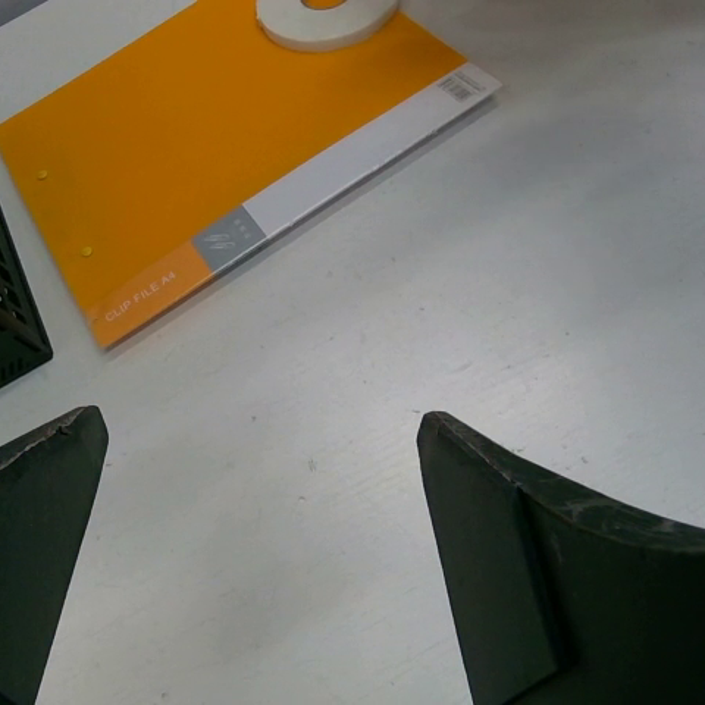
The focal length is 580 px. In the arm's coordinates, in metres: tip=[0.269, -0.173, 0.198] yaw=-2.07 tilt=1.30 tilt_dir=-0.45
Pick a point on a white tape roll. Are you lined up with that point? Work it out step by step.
White tape roll: at (301, 28)
Spot straight below the gripper: (328, 521)
Gap right in the picture ≈ -0.009 m
Gap up in the picture ≈ 0.355 m
Picture right, in the arm's axes = (cos(yaw), sin(yaw)) = (cos(-2.07), sin(-2.07)) = (-0.479, -0.878)
Picture up, in the arm's axes = (-sin(yaw), cos(yaw)) = (0.878, -0.479)
Move = gap right × picture right + gap up × picture up = -0.009 × (-0.479, -0.878) + 0.355 × (0.878, -0.479) = (0.316, -0.162) m
New position = tip + move = (0.269, -0.173) + (0.316, -0.162) = (0.585, -0.335) m
Distance to move = √(0.316² + (-0.162)²) = 0.355 m
Lined up (within 0.02 m)? 0.355 ≥ 0.02, so no
